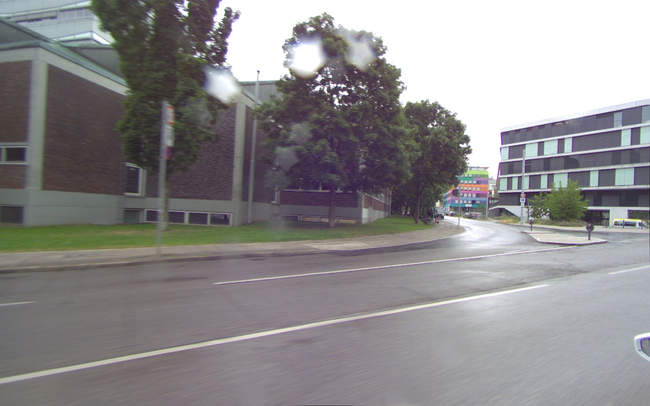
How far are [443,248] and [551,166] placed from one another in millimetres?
74321

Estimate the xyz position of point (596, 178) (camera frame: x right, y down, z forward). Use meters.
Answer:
(51.46, -4.90, 63.91)

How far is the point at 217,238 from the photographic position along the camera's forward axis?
13.5 metres

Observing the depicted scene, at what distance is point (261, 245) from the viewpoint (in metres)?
12.5

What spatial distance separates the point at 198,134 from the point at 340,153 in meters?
8.98

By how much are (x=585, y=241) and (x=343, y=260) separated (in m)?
14.3

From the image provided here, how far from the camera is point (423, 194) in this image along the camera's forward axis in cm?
4042

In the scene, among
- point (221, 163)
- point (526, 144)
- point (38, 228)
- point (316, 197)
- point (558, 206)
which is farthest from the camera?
point (526, 144)

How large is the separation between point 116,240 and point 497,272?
40.2 ft

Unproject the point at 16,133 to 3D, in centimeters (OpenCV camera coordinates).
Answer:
(-1545, -342, 1654)

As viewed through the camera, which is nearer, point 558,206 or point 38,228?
point 38,228

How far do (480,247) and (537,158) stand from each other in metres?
74.6

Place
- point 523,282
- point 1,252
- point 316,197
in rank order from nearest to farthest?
1. point 523,282
2. point 1,252
3. point 316,197

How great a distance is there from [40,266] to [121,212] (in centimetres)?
1479

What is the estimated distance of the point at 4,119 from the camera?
656 inches

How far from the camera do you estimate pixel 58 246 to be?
1044cm

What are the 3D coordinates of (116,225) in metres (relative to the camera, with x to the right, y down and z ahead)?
(-11.25, 1.03, 17.74)

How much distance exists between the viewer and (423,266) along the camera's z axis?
903 centimetres

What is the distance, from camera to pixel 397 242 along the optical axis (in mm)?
15293

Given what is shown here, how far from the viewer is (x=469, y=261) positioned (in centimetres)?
1021

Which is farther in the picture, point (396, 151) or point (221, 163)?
point (221, 163)

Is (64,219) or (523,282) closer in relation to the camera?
(523,282)

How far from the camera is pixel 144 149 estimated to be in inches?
590
